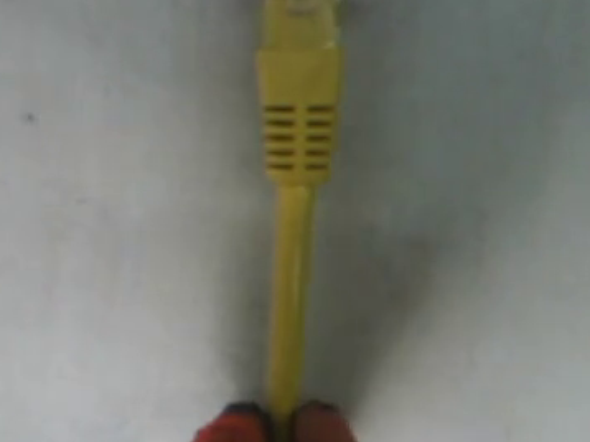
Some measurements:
Estimate how far from the lens the plug at [299, 86] is. In centimetres, please.

11.2

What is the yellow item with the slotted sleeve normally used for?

Connecting devices to a network

what depth is the point at [140, 333] at
In centimetres, please.

12.8

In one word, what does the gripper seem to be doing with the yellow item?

Grasping

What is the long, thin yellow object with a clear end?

It is a yellow network cable with a clear plastic plug.

Work out how far the point at [152, 81] is from the camera's viewpoint. In centimetres, please.

12.2

